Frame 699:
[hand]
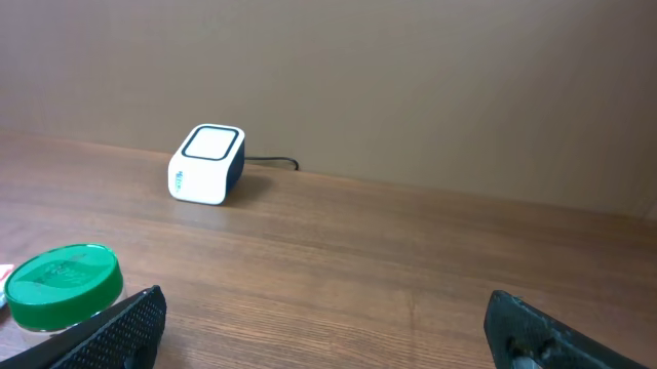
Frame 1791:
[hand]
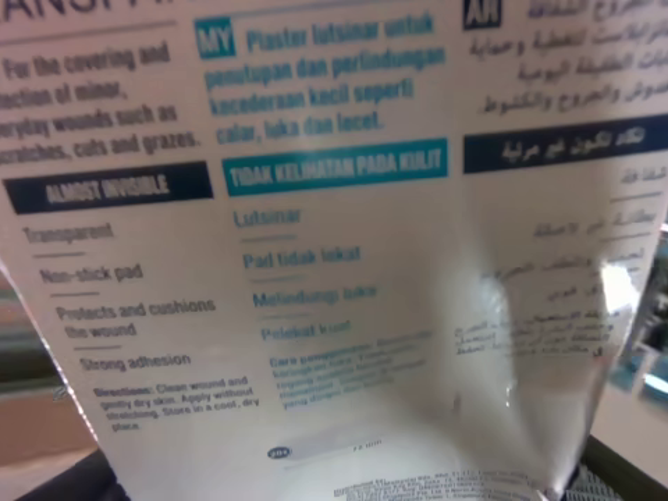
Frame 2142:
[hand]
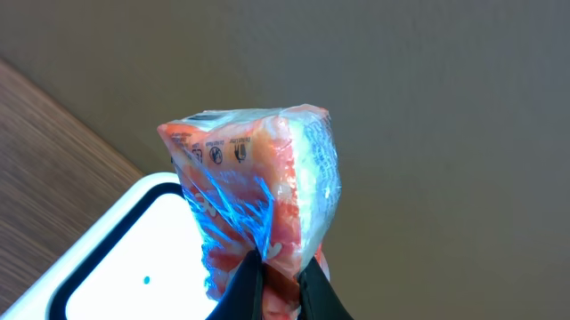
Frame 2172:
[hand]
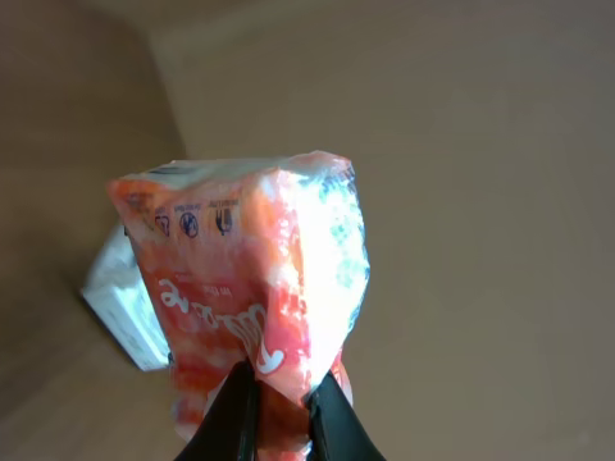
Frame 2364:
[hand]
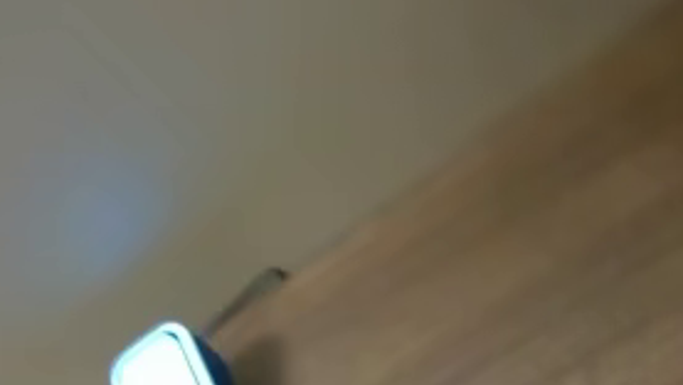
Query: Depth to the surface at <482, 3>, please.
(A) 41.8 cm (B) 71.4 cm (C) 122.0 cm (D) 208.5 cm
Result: B
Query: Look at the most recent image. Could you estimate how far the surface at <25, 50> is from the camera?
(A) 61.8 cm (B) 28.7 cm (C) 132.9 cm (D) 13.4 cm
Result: A
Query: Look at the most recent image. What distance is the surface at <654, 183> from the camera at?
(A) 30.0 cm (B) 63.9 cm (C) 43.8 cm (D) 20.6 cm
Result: B
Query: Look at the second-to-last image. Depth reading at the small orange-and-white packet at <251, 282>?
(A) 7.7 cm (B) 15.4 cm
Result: A
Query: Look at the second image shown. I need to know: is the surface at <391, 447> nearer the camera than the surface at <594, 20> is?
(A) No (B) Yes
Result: A
